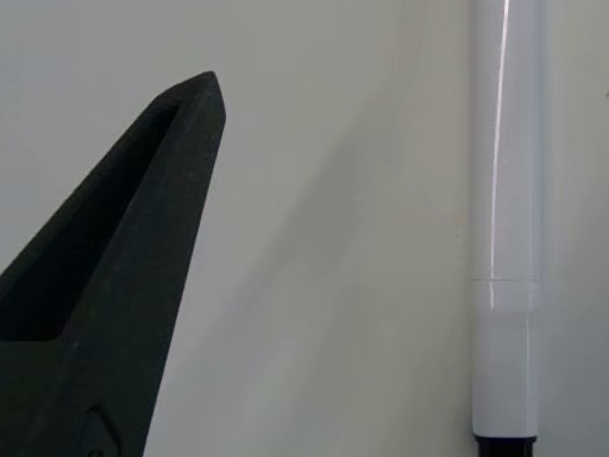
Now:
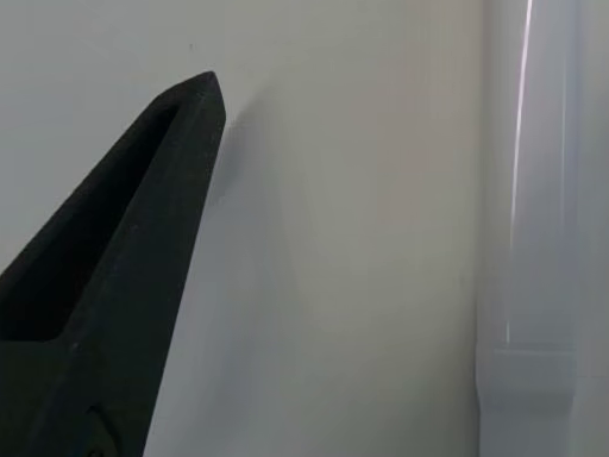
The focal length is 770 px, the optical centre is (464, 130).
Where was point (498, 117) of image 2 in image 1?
[482, 116]
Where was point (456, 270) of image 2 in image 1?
[452, 235]
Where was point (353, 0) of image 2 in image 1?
[369, 29]
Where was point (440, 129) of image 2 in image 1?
[438, 127]
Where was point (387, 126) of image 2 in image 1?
[397, 126]
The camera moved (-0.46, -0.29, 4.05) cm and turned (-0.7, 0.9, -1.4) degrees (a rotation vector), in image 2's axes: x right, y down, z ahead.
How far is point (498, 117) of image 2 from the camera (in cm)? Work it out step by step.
In image 1: (482, 116)
Lens distortion: small
Corrected for the turn = (482, 116) rotated by (0.7, -0.9, 1.4) degrees = (470, 107)
Disparity in x = 470 - 498 = -28 px
Pixels from centre = 470 - 464 = 6 px
Depth = (focal length * move right - pixels from centre * move ahead) / disparity = (770 * (-0.46) - 6 * 4.05) / (-28) = (-354.2 - 24.3) / (-28) = -378.5 / (-28) = 13.5 cm
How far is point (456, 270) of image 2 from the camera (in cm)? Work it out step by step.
In image 1: (452, 235)
Lens distortion: small
Corrected for the turn = (452, 235) rotated by (0.7, -0.9, 1.4) degrees = (437, 225)
Disparity in y = 225 - 270 = -45 px
Pixels from centre = 225 - 130 = 95 px
Depth = (focal length * move down - pixels from centre * move ahead) / disparity = (770 * (-0.29) - 95 * 4.05) / (-45) = (-223.3 - 384.75) / (-45) = -608.05 / (-45) = 13.5 cm
